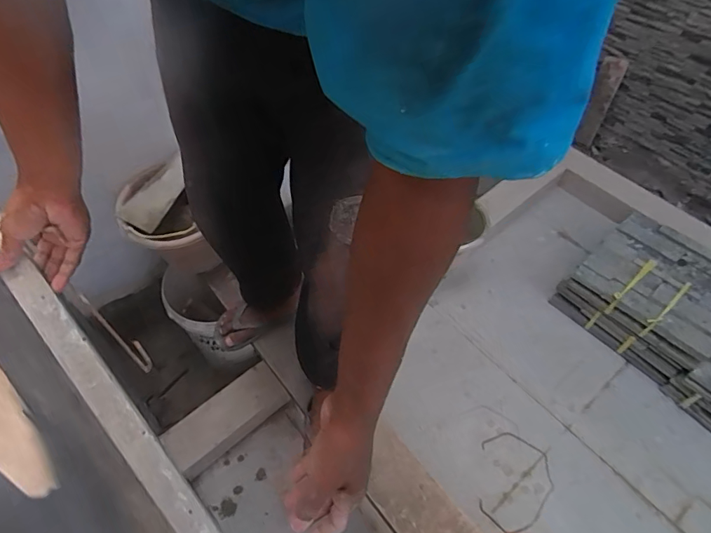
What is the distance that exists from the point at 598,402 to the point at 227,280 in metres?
1.085

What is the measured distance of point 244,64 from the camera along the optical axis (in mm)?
522

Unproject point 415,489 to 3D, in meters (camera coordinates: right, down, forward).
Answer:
(0.110, 0.419, 0.834)

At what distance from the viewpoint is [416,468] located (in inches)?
33.51

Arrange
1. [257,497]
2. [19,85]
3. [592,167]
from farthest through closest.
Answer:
[592,167]
[257,497]
[19,85]

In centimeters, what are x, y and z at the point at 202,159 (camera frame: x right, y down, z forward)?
(-21.8, -15.1, 62.0)

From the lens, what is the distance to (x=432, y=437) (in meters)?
1.264

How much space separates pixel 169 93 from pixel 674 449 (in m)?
1.469

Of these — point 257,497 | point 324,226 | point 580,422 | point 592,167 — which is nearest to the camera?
point 324,226

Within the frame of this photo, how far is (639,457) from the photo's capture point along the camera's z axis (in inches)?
48.48

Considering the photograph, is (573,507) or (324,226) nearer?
(324,226)

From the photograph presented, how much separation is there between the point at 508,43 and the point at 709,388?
1.427 m

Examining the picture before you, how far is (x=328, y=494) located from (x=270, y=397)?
3.036 ft

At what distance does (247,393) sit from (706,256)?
4.717 ft

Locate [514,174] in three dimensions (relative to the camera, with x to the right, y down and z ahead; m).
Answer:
(0.086, -0.050, 0.250)

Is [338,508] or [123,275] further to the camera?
[123,275]

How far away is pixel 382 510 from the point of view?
0.822 metres

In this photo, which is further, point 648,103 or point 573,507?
point 648,103

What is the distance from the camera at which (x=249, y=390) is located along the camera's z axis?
1.267 metres

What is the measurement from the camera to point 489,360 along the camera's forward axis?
137.0 cm

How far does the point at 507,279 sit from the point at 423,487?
2.923 feet

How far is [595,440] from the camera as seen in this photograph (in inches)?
49.37

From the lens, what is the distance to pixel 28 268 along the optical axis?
1.536 ft
